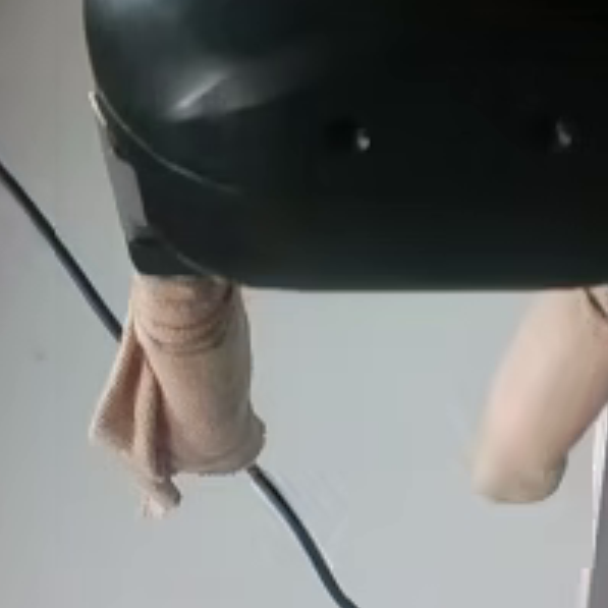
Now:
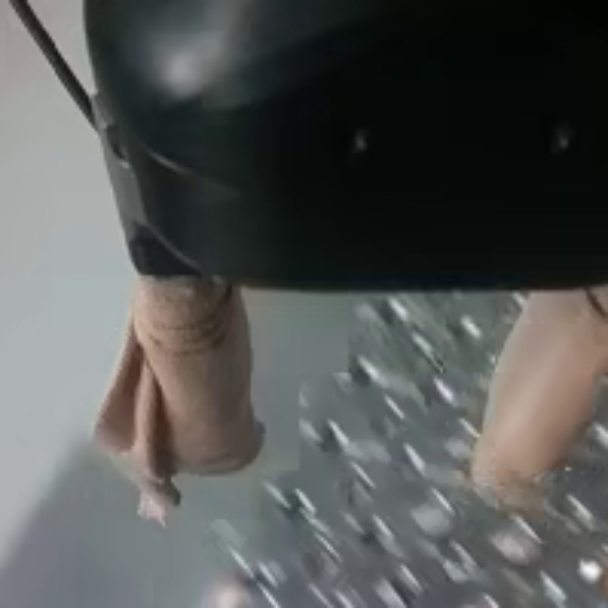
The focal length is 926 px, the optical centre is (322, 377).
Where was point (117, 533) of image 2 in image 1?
out of view
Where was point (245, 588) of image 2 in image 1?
out of view
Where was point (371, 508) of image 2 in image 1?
out of view
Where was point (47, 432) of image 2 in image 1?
out of view
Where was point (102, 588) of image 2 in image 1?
out of view
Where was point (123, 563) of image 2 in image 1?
out of view
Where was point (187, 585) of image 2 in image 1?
out of view
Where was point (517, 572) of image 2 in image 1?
out of view
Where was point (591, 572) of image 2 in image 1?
out of view
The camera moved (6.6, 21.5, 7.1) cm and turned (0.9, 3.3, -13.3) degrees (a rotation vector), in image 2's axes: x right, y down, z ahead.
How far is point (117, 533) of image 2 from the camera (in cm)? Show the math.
Match in image 1: out of view, so can't triangulate
Depth ≈ 22.4 cm
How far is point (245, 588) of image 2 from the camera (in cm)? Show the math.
Match in image 1: out of view, so can't triangulate
Depth ≈ 21.2 cm
